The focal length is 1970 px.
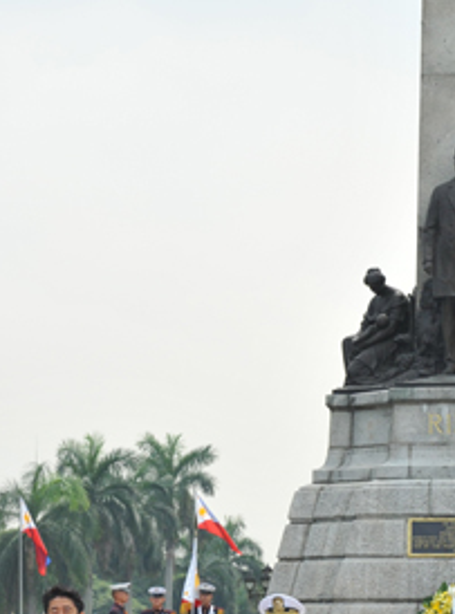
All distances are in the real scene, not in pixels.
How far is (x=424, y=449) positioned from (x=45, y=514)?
141 ft

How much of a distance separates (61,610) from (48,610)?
89 millimetres

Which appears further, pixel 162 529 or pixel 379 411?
pixel 162 529

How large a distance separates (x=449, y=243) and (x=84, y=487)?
46202mm

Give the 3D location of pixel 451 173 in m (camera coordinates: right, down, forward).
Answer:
(2.64, -1.57, 23.10)

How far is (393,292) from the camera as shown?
75.8 ft

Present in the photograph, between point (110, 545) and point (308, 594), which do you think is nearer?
point (308, 594)

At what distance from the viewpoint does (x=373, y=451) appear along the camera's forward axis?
22428 mm

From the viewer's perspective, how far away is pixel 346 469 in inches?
881

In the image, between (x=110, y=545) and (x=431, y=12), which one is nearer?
(x=431, y=12)

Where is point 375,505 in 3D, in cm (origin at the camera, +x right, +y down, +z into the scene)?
(162, 217, 2154)

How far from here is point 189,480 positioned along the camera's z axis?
73.4 m

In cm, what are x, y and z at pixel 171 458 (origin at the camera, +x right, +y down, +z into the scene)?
(-209, 566, 7368)

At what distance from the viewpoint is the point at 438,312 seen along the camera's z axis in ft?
74.2

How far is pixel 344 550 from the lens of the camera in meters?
21.6

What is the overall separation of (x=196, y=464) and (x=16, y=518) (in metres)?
11.0

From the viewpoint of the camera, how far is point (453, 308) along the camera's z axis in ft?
73.6

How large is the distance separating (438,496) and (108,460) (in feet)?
158

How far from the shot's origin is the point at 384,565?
21251 millimetres

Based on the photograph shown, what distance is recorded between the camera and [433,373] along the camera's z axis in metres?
22.5

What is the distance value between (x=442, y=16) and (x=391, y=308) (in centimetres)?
356
